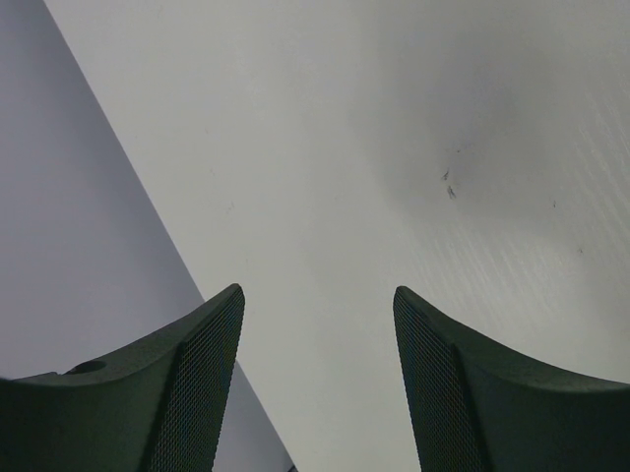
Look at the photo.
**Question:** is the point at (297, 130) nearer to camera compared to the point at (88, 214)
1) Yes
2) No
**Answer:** 1

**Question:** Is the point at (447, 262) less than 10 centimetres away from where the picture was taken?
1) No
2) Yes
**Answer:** 1

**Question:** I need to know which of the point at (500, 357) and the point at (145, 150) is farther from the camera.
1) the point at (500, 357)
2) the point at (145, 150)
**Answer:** 2

